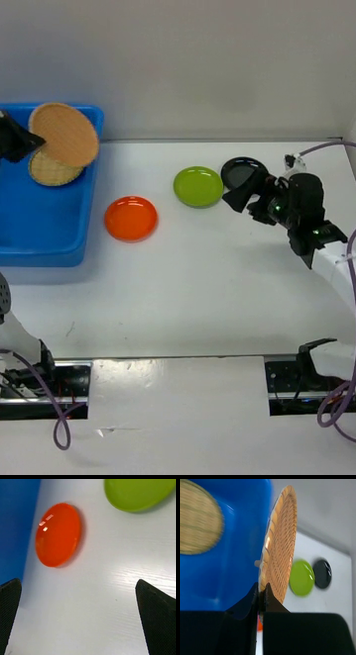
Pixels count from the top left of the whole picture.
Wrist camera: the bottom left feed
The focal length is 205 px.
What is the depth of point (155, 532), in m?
0.330
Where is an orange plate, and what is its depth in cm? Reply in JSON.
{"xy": [58, 535], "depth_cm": 48.0}
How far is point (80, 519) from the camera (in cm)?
44.6
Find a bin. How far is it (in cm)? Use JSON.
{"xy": [8, 501], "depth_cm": 48.6}
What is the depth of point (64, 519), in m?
0.472
